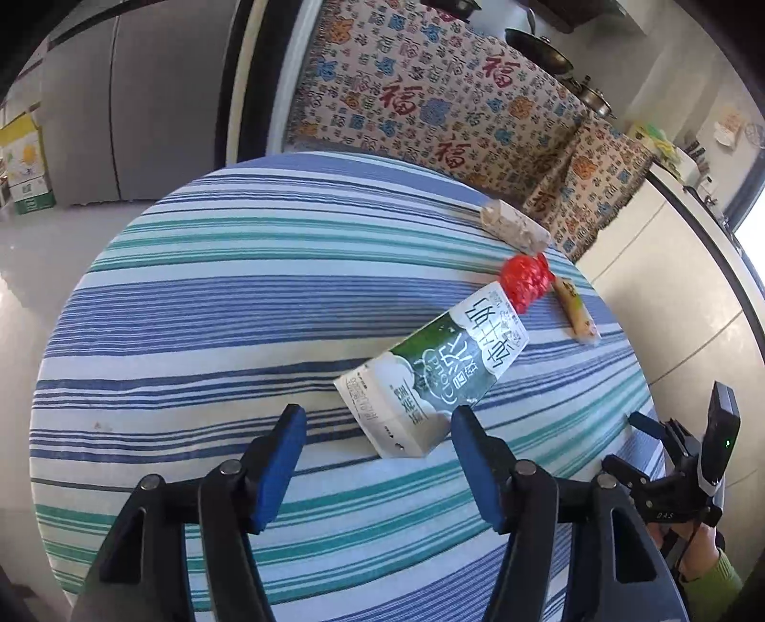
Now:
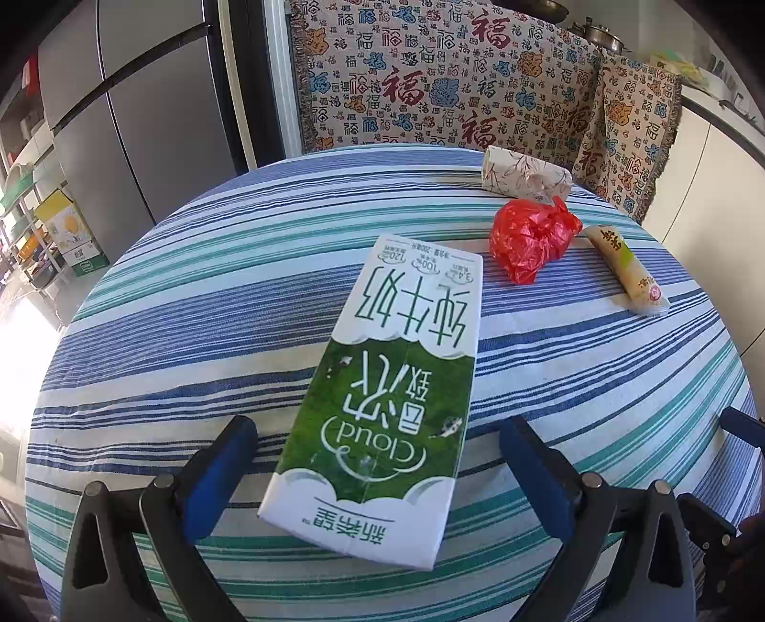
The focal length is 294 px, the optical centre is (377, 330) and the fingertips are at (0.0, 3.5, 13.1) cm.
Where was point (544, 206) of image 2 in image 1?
[535, 261]
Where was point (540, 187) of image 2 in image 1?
[527, 240]
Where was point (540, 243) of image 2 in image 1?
[534, 289]
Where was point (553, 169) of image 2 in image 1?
[540, 230]
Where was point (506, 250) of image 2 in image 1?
[516, 291]
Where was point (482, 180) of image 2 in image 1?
[484, 222]
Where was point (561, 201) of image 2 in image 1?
[543, 256]
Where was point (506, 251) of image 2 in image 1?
[516, 291]
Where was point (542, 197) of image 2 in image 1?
[526, 247]
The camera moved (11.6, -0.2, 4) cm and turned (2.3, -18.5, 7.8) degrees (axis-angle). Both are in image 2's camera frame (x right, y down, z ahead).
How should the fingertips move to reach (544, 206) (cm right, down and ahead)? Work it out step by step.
In image 1: (535, 261)
Lens distortion: significant, but it mostly cancels in the depth
With the camera's turn undone = (535, 261) rotated by (-2.3, 18.5, -7.8) degrees = (671, 223)
Disparity in x = 671 - 544 = 127 px
Pixels from centre = 671 - 377 = 294 px
Depth = (focal length * move right - pixels from centre * move ahead) / disparity = (294 * 11.6 - 294 * 4) / 127 = (3410.4 - 1176) / 127 = 2234.4 / 127 = 17.6 cm
Right of the camera ~ 12.2 cm
Down from the camera ~ -9.1 cm
Offset = (right, down, depth) - fingertips = (12.2, -9.1, 17.6) - (0.0, 3.5, 13.1) = (12.2, -12.6, 4.5) cm
Between the fingers? no
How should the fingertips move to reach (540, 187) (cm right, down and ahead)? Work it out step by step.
In image 1: (527, 240)
Lens distortion: significant, but it mostly cancels in the depth
With the camera's turn undone = (527, 240) rotated by (-2.3, 18.5, -7.8) degrees = (654, 200)
Disparity in x = 654 - 540 = 114 px
Pixels from centre = 654 - 377 = 277 px
Depth = (focal length * move right - pixels from centre * move ahead) / disparity = (294 * 11.6 - 277 * 4) / 114 = (3410.4 - 1108) / 114 = 2302.4 / 114 = 20.2 cm
Right of the camera ~ 13.9 cm
Down from the camera ~ -12.2 cm
Offset = (right, down, depth) - fingertips = (13.9, -12.2, 20.2) - (0.0, 3.5, 13.1) = (13.9, -15.7, 7.1) cm
Between the fingers? no
